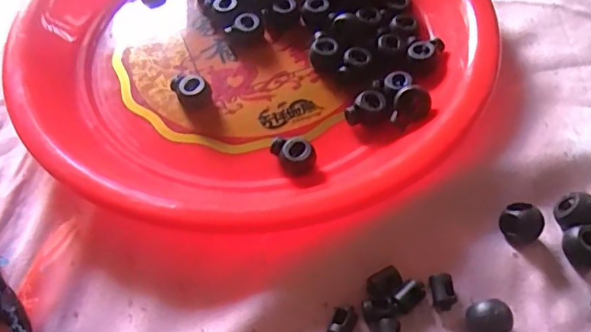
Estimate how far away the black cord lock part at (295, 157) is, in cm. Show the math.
Edge pixels: (270, 151), (315, 151)
True size ≈ 2.2 cm
Size in pixels = 315 - 270 = 45 px
Focal length ≈ 520 px
Depth = focal length × true size / size in pixels = 520 × 2.2 / 45 = 25.4 cm
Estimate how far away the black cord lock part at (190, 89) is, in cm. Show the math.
Edge pixels: (170, 88), (211, 88)
True size ≈ 2.2 cm
Size in pixels = 211 - 170 = 41 px
Depth = focal length × true size / size in pixels = 520 × 2.2 / 41 = 27.9 cm
